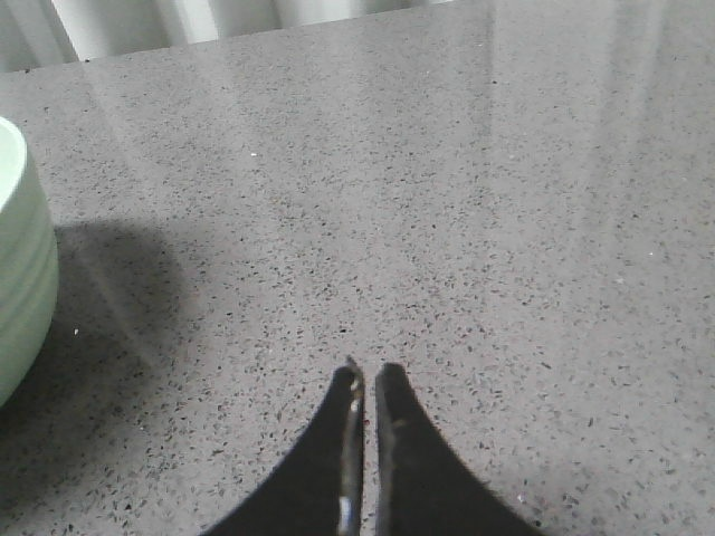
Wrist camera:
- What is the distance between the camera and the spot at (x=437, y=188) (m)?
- Approximately 0.332 metres.
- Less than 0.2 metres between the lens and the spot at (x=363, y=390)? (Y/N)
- Y.
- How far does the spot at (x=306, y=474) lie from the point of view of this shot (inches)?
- Approximately 3.0 inches.
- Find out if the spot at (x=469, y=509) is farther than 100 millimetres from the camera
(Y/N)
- N.
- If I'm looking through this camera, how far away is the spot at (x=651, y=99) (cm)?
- Approximately 37.6 centimetres.
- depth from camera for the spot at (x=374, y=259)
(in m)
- Approximately 0.290 metres.
